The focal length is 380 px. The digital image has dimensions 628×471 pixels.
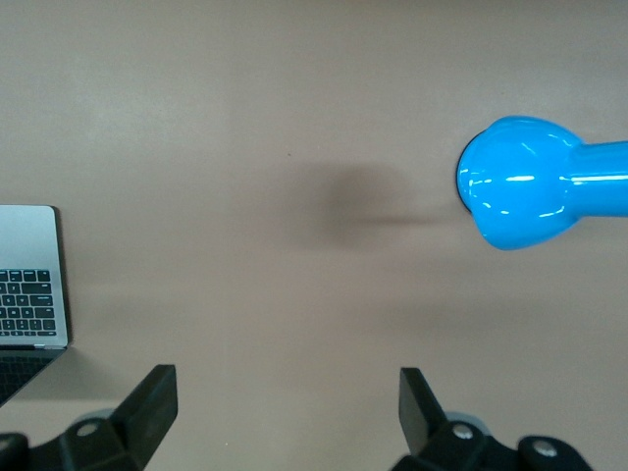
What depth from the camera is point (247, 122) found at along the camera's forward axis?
523 millimetres

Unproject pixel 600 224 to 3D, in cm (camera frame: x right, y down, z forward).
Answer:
(42.7, -1.9, 56.6)

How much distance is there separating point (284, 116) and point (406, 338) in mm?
376

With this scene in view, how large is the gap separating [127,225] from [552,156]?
0.52m

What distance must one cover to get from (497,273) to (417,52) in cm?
34.1

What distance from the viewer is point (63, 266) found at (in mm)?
544

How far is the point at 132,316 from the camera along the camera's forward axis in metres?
0.56

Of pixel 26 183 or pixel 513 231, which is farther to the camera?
pixel 26 183

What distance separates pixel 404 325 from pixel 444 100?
33.3 centimetres

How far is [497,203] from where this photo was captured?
0.31 m

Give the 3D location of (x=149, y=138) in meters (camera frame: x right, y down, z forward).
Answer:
(-0.230, -0.136, 0.521)

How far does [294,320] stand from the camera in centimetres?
57.4

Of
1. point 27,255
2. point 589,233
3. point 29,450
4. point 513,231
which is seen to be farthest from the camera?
point 589,233

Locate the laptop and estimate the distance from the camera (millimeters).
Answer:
[30,280], 539 millimeters

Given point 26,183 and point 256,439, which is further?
point 256,439

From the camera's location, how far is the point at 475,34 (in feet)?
1.69

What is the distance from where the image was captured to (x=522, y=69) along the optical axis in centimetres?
52.4

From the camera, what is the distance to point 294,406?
1.961ft
